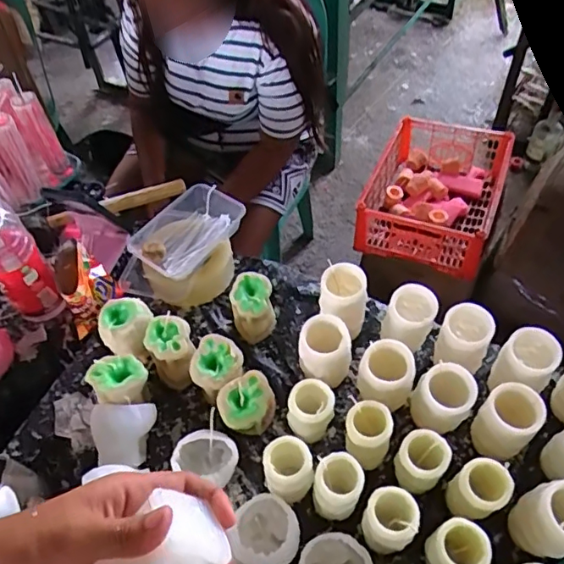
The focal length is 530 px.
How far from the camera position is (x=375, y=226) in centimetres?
130.4

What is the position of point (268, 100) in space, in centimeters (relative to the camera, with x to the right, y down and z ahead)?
(-2.9, -37.1, 108.7)

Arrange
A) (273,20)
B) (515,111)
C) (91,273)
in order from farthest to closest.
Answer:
1. (515,111)
2. (273,20)
3. (91,273)

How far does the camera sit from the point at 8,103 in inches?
34.51

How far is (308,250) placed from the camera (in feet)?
5.75

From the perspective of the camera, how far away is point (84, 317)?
76.2cm

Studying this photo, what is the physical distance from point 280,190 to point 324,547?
80.5 centimetres

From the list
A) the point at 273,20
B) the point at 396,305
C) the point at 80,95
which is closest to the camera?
the point at 396,305

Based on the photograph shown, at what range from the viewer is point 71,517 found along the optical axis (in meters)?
0.32

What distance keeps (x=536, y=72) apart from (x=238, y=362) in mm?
1931

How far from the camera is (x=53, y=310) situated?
0.79 m

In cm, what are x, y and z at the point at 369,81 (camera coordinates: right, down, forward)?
(36.5, -83.5, 221.9)

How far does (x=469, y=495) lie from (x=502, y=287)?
3.038 ft

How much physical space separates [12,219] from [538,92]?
197.0 cm

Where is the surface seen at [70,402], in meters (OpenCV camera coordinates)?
(-0.286, 0.163, 0.721)

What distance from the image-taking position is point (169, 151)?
1.24m

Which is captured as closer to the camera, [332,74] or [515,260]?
[515,260]

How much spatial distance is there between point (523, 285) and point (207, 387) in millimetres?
978

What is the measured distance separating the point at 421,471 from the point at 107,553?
0.36 meters

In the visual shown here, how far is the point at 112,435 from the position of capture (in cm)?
66.7

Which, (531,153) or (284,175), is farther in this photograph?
(531,153)

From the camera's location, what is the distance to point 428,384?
61.2 centimetres

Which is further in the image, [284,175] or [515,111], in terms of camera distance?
[515,111]
